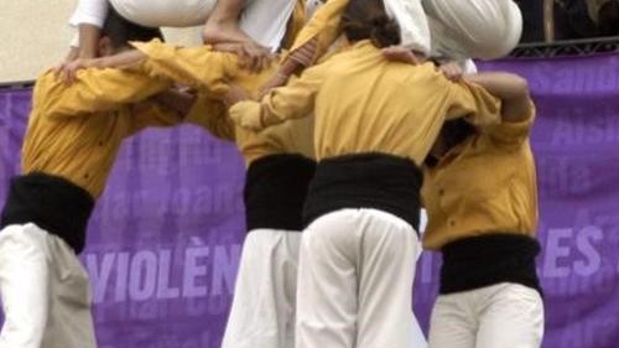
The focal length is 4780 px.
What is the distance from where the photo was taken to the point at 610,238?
15.2 metres

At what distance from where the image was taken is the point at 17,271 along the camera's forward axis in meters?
13.8

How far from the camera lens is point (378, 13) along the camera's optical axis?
42.8ft

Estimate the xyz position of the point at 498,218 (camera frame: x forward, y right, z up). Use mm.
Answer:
(13156, 519, -122)

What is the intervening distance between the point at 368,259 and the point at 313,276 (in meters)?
0.16

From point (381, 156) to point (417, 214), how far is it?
0.20m

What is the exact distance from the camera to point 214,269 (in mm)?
15652

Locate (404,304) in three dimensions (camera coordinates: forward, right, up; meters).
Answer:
(12.83, 0.25, -0.35)

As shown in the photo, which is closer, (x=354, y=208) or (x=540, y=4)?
(x=354, y=208)

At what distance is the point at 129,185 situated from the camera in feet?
52.2

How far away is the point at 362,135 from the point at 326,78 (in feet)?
0.77

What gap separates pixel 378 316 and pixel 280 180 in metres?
0.84

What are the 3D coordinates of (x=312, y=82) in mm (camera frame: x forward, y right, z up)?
(13022, 8, 249)

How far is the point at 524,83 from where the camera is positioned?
519 inches

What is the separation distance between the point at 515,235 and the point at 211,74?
1088 mm

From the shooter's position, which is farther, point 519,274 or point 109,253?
point 109,253

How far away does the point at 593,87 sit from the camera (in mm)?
15366

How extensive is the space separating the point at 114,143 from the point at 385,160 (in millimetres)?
1473

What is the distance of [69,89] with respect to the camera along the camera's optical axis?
13.9 metres

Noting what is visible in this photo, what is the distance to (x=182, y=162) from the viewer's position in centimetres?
1585

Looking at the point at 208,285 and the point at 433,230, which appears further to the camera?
the point at 208,285
